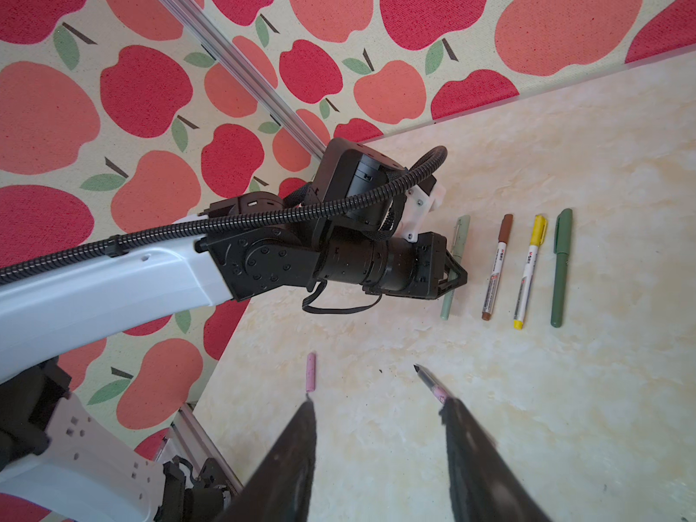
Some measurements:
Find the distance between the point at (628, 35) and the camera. 360 mm from the camera.
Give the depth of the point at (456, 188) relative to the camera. Depth: 477 mm.
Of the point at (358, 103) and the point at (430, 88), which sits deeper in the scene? That would be the point at (358, 103).
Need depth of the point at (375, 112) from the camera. About 709 mm from the camera.
